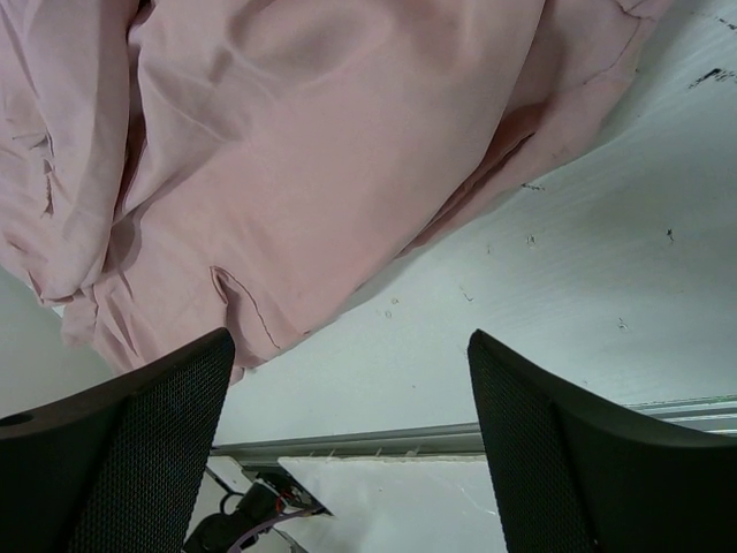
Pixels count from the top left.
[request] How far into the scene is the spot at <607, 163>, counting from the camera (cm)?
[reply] Looks like 16.1 centimeters.
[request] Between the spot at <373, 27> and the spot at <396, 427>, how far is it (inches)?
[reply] Close to 12.5 inches.
